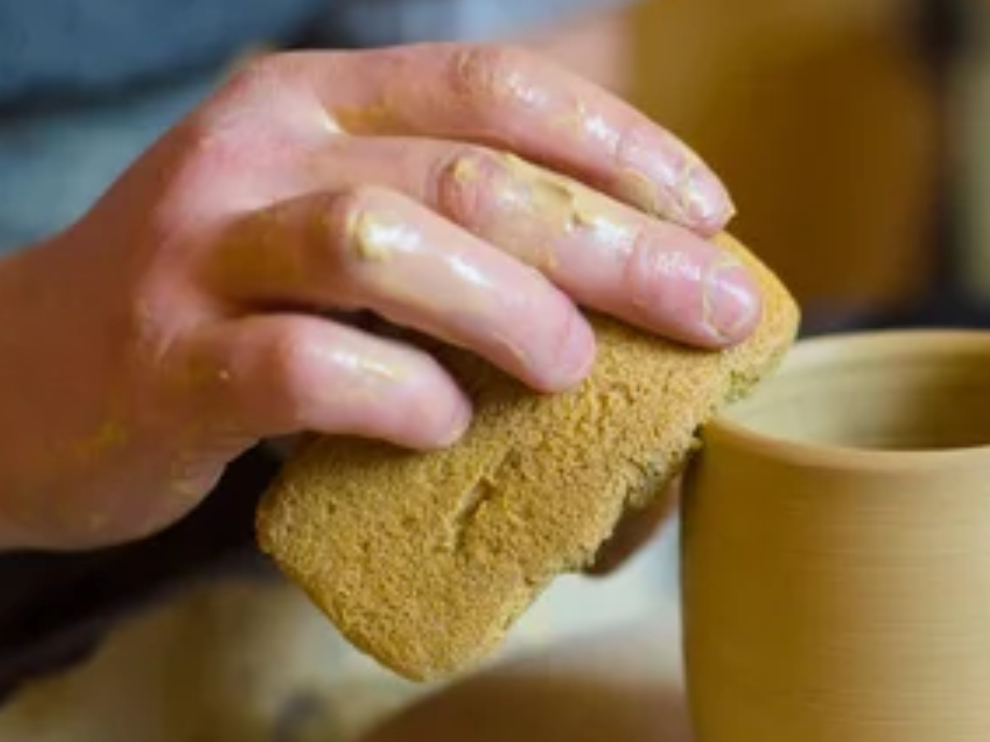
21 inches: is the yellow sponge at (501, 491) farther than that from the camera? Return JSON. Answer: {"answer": true}
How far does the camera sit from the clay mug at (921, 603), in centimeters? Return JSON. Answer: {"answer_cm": 71.5}
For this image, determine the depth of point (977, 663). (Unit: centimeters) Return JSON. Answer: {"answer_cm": 71.8}
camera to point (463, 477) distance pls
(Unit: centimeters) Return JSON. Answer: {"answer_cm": 72.3}
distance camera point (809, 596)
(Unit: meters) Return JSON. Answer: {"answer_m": 0.719}
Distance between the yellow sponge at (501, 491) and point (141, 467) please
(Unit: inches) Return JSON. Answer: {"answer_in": 2.8}
